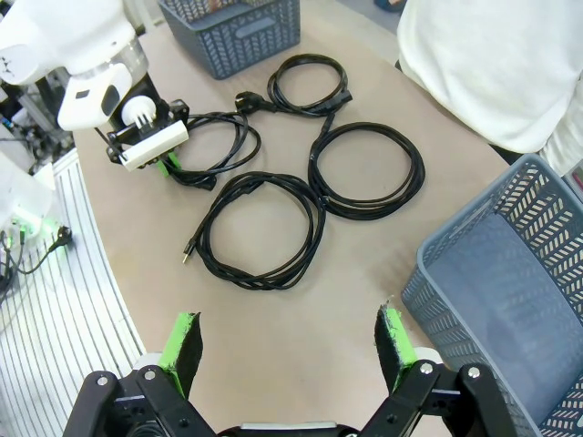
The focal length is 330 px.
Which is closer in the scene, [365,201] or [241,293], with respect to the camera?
[241,293]

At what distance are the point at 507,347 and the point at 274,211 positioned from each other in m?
0.362

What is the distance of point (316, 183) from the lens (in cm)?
45.1

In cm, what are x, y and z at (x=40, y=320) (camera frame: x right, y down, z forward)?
(-55.4, 20.8, 55.9)

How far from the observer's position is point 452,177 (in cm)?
44.5

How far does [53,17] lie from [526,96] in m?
0.583

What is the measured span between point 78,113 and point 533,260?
584 mm

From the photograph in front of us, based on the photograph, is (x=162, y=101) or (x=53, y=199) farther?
(x=53, y=199)

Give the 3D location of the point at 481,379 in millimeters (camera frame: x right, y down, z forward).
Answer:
(62, 50, 87)

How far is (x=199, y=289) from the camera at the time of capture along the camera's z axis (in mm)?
413

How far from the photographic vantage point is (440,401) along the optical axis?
0.303ft

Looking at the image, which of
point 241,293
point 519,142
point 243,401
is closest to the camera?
point 243,401

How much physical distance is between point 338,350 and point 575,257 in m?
0.328

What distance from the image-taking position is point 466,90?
0.441 m

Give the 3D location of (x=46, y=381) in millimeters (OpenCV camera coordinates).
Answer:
(-515, 329, 500)

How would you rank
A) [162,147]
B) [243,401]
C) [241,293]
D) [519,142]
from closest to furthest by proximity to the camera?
1. [162,147]
2. [243,401]
3. [241,293]
4. [519,142]

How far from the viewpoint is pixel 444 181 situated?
1.454 feet

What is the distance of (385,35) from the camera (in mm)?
2014

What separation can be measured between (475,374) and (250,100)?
0.503 meters

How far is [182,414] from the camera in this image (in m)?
0.078

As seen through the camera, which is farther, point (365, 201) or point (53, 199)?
point (53, 199)

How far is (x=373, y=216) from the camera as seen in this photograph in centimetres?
42.4

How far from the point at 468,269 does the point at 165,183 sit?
0.457 m
